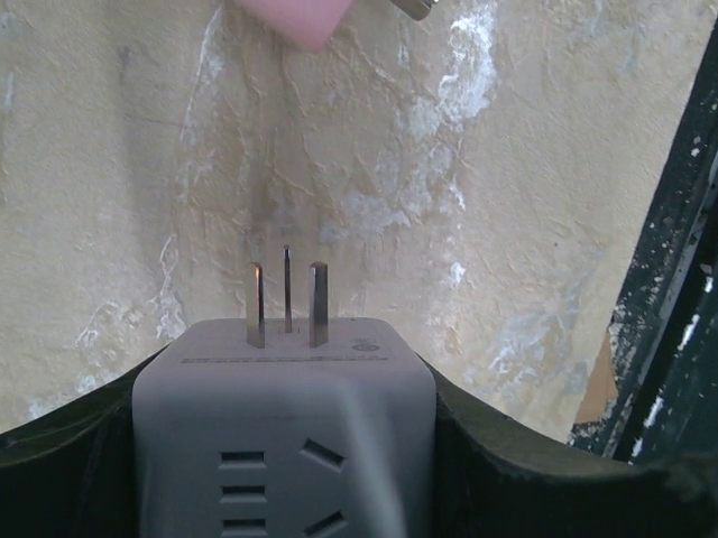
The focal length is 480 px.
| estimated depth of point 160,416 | 9 centimeters. |
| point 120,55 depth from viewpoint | 14 centimeters. |
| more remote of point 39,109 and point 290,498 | Point 39,109. |
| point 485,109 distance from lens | 17 centimeters. |
